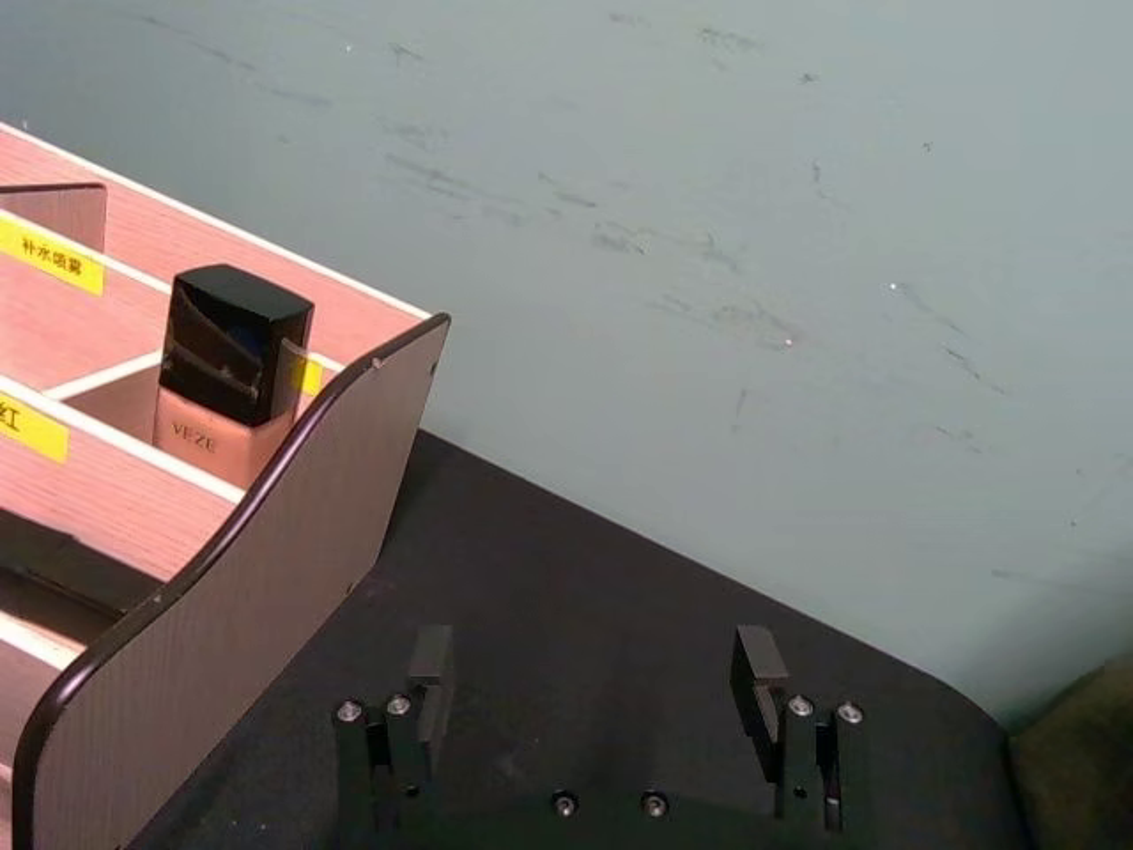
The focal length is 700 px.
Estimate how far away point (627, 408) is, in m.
0.457
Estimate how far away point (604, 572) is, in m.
0.411
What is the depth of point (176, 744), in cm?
21.2
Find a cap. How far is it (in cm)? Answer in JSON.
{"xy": [238, 328], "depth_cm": 21.5}
